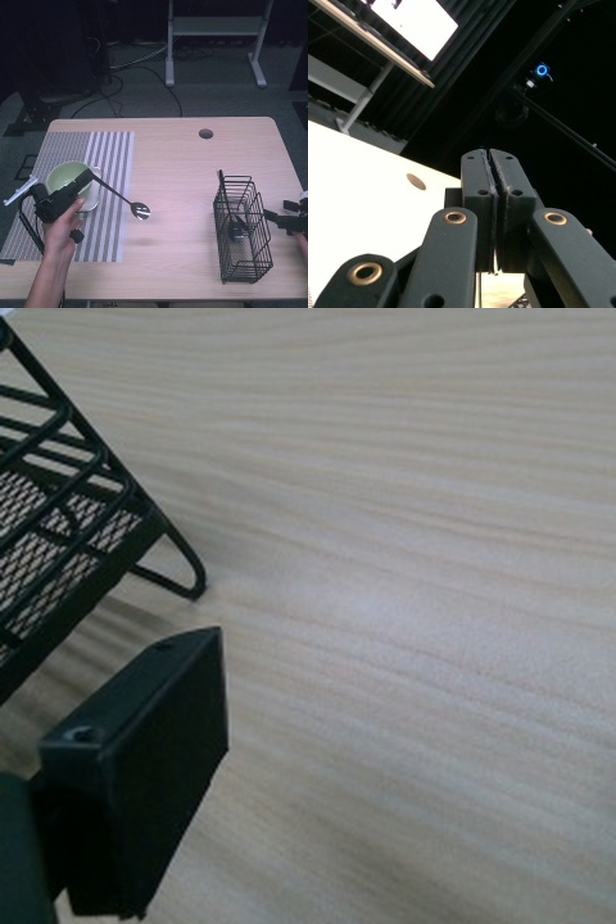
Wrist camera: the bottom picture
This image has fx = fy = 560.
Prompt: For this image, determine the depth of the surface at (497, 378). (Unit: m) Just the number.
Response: 0.179

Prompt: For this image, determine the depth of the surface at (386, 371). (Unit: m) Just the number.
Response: 0.203

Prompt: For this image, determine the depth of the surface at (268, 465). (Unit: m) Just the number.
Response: 0.192

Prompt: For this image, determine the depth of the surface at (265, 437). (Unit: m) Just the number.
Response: 0.203

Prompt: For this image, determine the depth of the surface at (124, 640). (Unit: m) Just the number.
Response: 0.165

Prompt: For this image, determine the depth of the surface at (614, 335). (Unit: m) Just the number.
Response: 0.173

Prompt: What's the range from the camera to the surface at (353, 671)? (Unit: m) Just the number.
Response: 0.133

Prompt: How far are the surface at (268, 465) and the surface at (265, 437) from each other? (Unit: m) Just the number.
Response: 0.017

